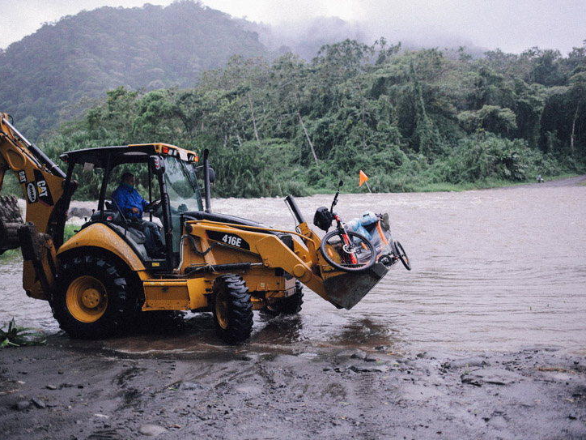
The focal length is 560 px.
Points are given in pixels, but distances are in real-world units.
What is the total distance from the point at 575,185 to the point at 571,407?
37107mm

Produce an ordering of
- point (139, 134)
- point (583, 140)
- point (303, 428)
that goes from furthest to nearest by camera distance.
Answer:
point (583, 140) > point (139, 134) > point (303, 428)

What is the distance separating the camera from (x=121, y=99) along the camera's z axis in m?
41.1

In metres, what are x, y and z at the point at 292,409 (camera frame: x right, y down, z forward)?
(0.00, 1.38, 4.06)

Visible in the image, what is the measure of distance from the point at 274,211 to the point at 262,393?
18.3 meters

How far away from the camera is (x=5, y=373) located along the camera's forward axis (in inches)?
196

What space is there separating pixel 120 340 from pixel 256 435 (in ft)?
11.0

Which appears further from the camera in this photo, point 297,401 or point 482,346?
point 482,346

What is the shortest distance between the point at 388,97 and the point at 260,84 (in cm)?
1344

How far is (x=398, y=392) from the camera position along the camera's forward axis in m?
4.29

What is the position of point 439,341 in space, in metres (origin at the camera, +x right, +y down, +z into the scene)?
(1.60, 1.32, 6.03)

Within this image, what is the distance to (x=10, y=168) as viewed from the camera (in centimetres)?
712

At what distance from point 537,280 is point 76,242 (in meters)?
7.16

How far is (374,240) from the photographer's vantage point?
654 centimetres

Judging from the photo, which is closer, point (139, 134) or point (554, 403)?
point (554, 403)

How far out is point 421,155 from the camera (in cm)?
4336

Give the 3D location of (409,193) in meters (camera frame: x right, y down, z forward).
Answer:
(7.59, -1.75, 36.21)

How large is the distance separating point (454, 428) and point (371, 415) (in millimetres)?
572

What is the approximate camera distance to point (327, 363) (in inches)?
206

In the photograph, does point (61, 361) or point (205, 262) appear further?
point (205, 262)

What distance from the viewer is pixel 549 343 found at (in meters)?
5.70

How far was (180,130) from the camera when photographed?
40.3 m

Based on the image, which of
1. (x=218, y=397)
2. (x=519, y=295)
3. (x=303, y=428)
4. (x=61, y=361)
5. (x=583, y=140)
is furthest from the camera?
(x=583, y=140)
